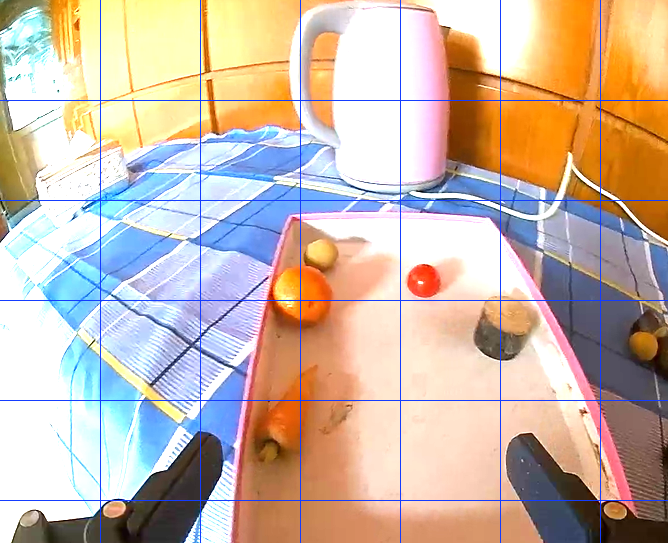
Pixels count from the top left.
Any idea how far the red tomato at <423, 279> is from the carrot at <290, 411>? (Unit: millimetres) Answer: Approx. 136 millimetres.
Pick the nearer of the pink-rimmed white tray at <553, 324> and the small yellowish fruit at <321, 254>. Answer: The pink-rimmed white tray.
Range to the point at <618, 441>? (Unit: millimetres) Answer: Approx. 148 millimetres.
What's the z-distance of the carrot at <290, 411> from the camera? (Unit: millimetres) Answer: Approx. 164 millimetres.
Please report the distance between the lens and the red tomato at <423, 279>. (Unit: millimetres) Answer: Approx. 246 millimetres.
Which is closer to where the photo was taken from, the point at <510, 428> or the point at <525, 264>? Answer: The point at <510, 428>.
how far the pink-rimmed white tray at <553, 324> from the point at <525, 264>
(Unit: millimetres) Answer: Approx. 119 millimetres.
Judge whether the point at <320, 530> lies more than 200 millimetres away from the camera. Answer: No.
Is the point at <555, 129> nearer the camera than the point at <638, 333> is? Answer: No.
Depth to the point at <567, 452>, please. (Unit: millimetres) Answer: Approx. 146 millimetres.
